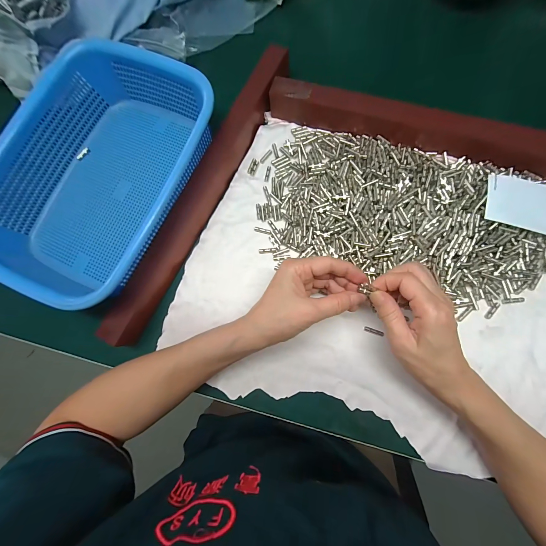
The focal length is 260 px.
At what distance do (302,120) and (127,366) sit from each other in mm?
348

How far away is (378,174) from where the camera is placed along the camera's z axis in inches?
12.15

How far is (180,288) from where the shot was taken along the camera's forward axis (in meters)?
0.314

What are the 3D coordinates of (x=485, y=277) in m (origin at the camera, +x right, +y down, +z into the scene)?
(0.229, 0.005, 0.284)

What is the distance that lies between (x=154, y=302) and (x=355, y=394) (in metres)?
0.248

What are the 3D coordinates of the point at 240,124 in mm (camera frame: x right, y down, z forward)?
(-40, -181, 319)

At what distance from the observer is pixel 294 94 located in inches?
12.15

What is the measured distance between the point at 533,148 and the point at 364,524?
0.391 meters

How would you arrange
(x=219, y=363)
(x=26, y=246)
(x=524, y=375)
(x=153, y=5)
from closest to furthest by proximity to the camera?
(x=219, y=363), (x=524, y=375), (x=26, y=246), (x=153, y=5)

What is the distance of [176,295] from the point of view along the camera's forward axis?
0.312 m

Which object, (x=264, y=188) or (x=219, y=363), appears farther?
(x=264, y=188)

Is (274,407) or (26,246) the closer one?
(274,407)

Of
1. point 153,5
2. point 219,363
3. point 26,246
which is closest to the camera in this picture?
point 219,363

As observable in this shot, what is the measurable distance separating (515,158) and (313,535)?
0.404 meters

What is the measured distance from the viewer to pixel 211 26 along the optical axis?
0.391m

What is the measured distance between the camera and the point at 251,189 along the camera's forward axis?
13.20 inches

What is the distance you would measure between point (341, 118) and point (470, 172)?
16.2 centimetres

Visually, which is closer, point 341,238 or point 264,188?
point 341,238

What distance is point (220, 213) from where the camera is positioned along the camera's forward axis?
0.330 meters

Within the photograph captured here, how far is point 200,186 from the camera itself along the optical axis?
1.041ft

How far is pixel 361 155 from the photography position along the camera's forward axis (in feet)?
1.050

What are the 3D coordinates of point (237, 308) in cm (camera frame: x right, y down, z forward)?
(-4.1, 4.1, 30.3)

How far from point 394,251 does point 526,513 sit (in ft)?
0.815
